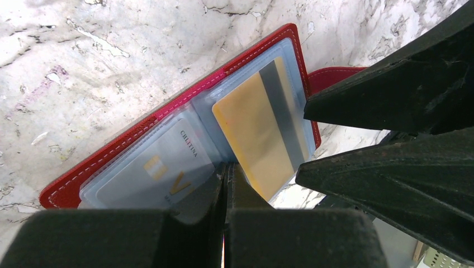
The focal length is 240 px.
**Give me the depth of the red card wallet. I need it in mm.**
100

